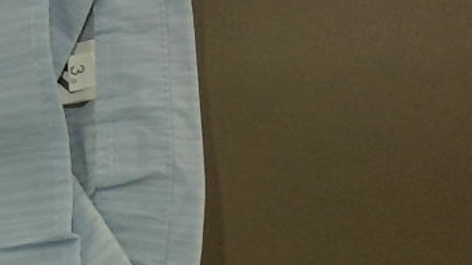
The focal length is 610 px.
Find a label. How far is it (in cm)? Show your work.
Location: (78, 70)
Edge pixels: (75, 47), (77, 104)
Size in pixels = √((77 − 75)² + (104 − 47)²) = 57 px
Actual size ≈ 2.3 cm
Depth = focal length × actual size ÷ size in pixels = 610 × 2.3 ÷ 57 = 24.6 cm
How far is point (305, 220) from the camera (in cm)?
23.2
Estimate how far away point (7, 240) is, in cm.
24.6
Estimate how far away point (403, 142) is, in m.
0.230
